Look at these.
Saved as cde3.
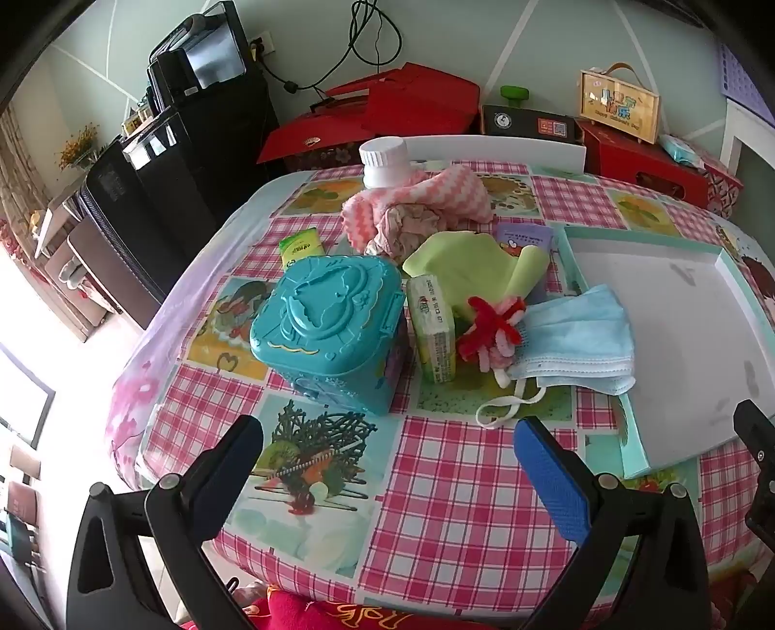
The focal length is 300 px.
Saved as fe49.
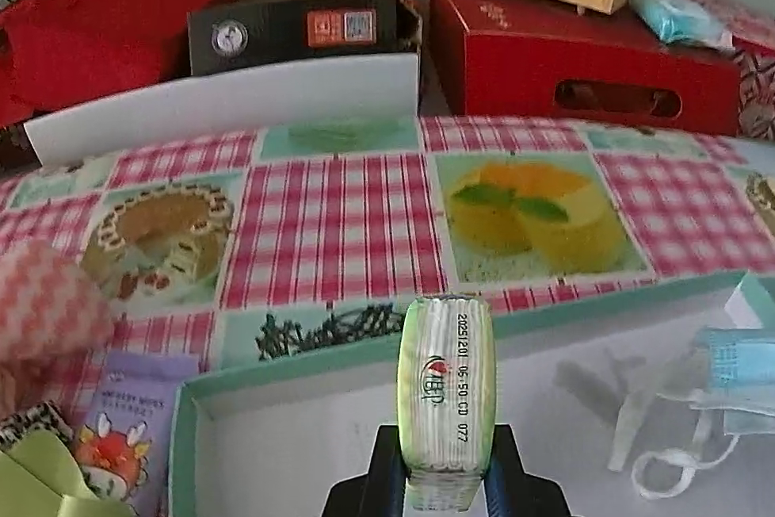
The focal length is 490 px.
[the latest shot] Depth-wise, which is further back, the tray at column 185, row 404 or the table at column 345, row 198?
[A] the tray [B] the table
B
